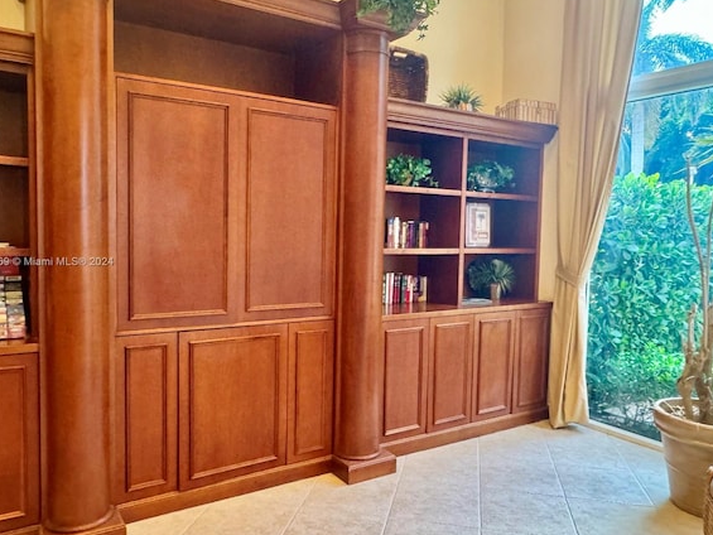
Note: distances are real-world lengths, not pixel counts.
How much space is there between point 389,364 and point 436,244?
101 cm

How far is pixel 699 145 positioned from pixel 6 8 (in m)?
3.77

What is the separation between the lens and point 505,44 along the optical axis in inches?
172

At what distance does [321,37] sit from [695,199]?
8.19 ft

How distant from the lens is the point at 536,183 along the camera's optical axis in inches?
159

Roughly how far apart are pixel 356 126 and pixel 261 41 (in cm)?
77

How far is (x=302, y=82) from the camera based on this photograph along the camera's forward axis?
10.6 feet

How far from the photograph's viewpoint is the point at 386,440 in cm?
328

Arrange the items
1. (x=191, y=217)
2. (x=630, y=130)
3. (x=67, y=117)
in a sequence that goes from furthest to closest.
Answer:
(x=630, y=130) → (x=191, y=217) → (x=67, y=117)

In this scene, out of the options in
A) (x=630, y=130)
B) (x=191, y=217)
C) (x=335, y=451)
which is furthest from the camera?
(x=630, y=130)

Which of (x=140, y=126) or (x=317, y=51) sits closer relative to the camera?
(x=140, y=126)

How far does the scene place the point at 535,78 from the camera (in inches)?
163

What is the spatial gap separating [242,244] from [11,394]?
1177mm

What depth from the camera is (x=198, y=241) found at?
2.59m

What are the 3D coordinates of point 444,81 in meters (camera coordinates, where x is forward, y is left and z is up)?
(4.12, -0.68, 1.43)

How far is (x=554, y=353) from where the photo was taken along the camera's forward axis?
3908 mm

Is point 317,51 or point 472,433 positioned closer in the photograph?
point 317,51

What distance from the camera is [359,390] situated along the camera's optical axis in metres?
3.00

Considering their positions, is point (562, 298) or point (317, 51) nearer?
point (317, 51)

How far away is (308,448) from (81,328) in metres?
1.39

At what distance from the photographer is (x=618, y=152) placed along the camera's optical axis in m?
3.52

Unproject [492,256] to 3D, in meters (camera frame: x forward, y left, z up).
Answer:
(4.21, -1.07, 0.09)

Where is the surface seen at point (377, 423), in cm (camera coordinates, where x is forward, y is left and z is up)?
(309, -12, -89)
